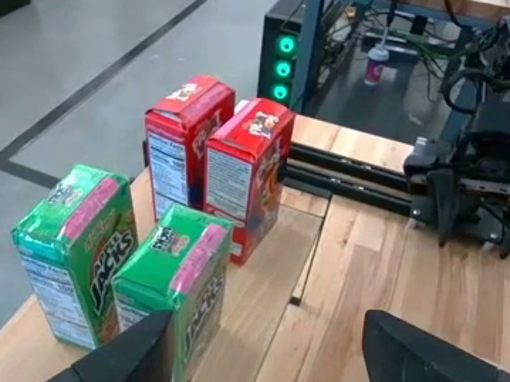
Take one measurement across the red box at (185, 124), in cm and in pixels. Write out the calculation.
Real size ≈ 13.0 cm
Opposite edges: (156, 216), (201, 75)
Size in pixels = √((201 − 156)² + (216 − 75)²) = 148 px
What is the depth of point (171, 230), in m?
0.27
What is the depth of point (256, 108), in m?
0.36
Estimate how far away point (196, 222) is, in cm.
27.5
